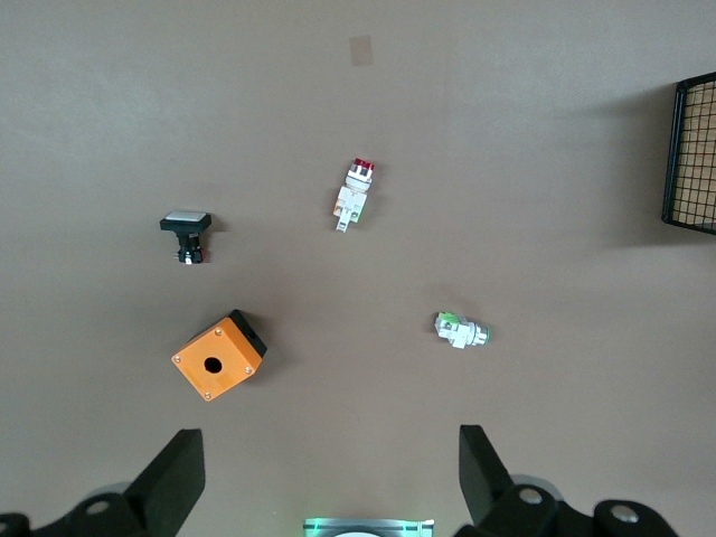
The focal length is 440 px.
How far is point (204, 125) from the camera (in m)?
0.50
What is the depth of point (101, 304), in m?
0.57
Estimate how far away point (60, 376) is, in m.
0.60
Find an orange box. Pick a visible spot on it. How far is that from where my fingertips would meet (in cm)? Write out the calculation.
Where the fingertips would meet: at (334, 437), depth ≈ 16.4 cm
Orange box: at (225, 355), depth ≈ 51.3 cm
Ahead = object depth − fingertip depth = 51.3 − 16.4 = 34.9 cm
Right of the fingertips ≈ -15.1 cm
Down from the fingertips ≈ 3.5 cm
Straight-line distance = √(ahead² + right² + down²) = √(34.9² + (-15.1)² + 3.5²) = 38.2 cm
